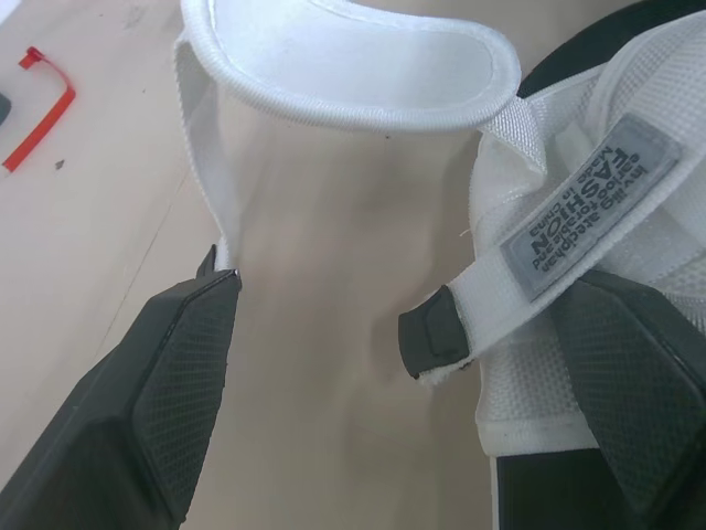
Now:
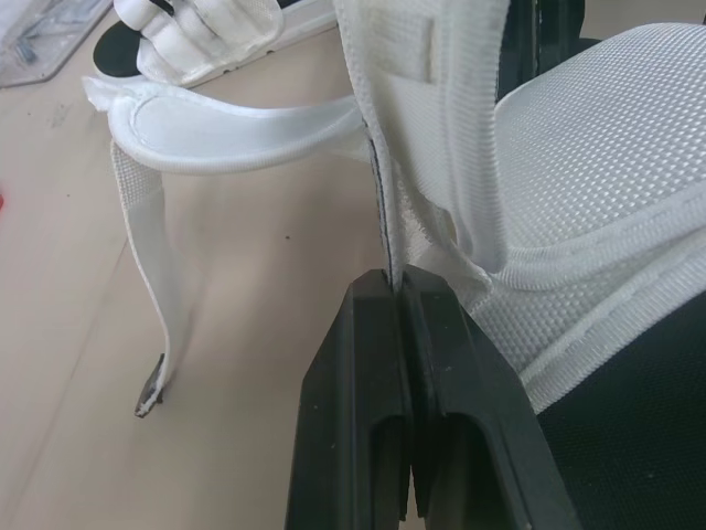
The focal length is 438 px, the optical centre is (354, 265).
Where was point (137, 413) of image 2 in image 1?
hidden
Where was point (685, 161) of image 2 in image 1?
out of view
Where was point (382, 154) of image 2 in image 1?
moved
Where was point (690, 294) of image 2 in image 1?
out of view
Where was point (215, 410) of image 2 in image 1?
[277, 303]
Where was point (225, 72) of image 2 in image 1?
out of view
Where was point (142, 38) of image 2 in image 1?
out of view
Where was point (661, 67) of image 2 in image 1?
out of view
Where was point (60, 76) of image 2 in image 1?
out of view
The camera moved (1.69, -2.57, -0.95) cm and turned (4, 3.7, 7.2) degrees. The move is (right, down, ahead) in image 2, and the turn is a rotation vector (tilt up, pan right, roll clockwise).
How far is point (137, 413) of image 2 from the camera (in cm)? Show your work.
Match in image 1: hidden, so can't triangulate
Estimated depth ≈ 17.6 cm
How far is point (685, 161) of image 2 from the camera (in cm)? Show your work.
Match in image 1: out of view, so can't triangulate
Estimated depth ≈ 7.6 cm
